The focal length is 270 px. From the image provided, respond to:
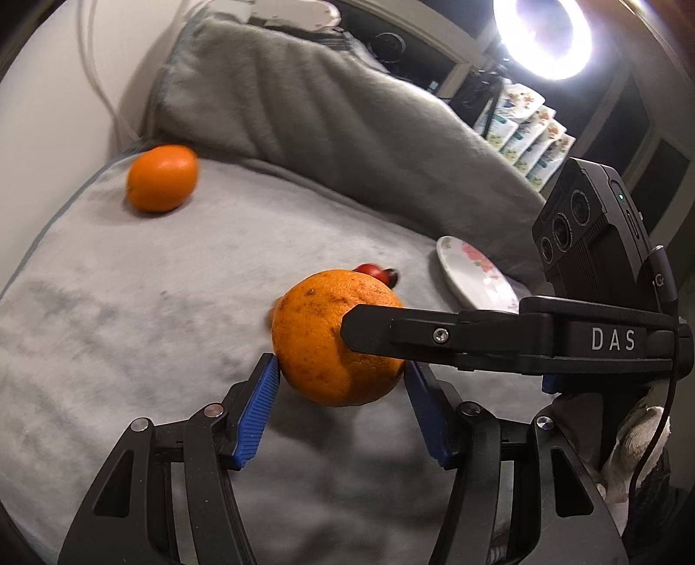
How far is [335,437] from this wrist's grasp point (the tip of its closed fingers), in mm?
62

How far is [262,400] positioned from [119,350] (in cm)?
10.7

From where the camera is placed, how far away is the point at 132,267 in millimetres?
156

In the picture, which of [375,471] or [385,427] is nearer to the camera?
[375,471]

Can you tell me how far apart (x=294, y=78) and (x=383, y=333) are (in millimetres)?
315

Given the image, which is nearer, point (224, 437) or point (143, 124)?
point (224, 437)

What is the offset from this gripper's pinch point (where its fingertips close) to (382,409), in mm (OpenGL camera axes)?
(29, -53, -48)

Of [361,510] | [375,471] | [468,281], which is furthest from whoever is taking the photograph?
[468,281]

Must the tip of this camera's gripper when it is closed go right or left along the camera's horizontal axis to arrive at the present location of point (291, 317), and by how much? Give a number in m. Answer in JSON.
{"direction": "left", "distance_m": 0.023}

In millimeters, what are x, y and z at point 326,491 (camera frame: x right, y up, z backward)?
(-9, -117, -122)

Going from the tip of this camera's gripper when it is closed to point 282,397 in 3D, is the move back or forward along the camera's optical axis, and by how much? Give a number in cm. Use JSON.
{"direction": "forward", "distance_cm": 2.4}

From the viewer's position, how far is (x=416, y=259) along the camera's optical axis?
0.359 m

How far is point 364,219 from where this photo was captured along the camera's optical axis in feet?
1.205

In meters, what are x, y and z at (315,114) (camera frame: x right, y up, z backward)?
(-0.034, 0.215, -0.278)

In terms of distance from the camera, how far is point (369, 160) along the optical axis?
327 mm

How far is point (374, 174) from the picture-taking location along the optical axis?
343 millimetres

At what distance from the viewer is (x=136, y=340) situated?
12.7 centimetres

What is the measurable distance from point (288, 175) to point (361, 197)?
0.368 feet

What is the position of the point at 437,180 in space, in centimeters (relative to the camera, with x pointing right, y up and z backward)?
(13.7, 15.7, -34.8)

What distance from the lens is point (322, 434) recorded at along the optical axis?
5.82 inches

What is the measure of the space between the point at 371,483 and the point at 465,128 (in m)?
0.426

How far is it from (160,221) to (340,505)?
0.860 feet

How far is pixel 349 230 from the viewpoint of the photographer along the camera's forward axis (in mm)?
326

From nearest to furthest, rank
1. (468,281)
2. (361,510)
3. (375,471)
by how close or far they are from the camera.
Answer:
(361,510), (375,471), (468,281)

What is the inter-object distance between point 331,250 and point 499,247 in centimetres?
37.8

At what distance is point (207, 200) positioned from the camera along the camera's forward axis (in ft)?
0.805

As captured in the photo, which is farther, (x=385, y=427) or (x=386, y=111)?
(x=386, y=111)
